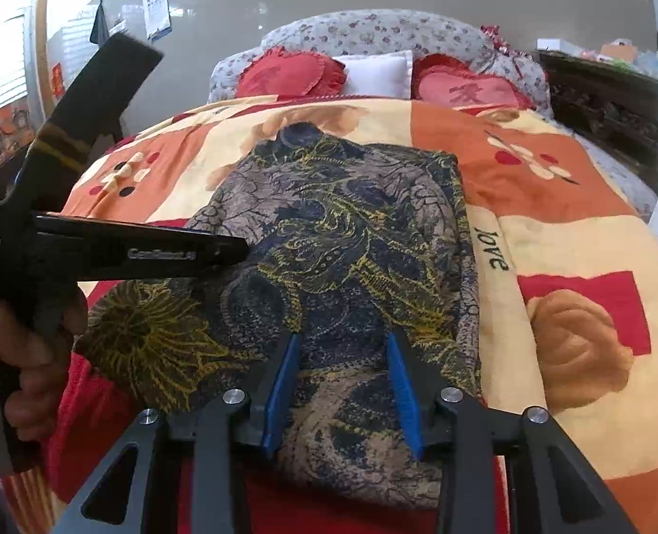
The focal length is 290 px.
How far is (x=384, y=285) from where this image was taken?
132 millimetres

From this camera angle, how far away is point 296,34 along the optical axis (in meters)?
0.832

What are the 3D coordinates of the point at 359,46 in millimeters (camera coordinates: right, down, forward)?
(95, -770, 812)

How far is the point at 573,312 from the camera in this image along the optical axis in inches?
6.39

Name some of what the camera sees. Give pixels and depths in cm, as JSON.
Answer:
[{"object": "blanket", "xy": [580, 213], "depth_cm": 22.8}]

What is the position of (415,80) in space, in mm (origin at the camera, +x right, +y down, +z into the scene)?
(277, -616, 794)

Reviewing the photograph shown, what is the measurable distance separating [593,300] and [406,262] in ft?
0.570

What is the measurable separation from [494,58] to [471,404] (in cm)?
119.1

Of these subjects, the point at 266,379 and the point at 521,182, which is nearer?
the point at 266,379

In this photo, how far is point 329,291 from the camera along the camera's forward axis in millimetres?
133

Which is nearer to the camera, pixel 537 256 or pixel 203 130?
pixel 537 256

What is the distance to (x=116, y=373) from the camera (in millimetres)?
111

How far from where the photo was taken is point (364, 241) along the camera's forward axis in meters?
0.152

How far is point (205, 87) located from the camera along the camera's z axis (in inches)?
49.22

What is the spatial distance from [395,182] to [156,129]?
66.1 cm

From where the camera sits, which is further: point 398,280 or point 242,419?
point 398,280

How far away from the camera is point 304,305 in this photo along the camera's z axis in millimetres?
131

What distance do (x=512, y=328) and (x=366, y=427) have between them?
12.0cm
